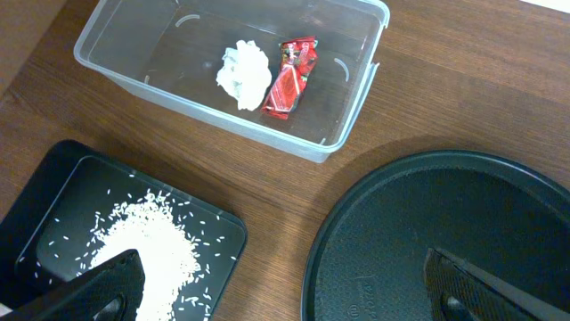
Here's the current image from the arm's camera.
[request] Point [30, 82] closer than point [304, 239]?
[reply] no
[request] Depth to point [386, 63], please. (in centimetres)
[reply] about 41.1 centimeters
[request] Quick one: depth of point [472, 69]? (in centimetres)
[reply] about 40.3 centimeters
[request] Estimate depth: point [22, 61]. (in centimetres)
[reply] about 43.5 centimeters
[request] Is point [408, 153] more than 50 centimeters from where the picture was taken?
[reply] no
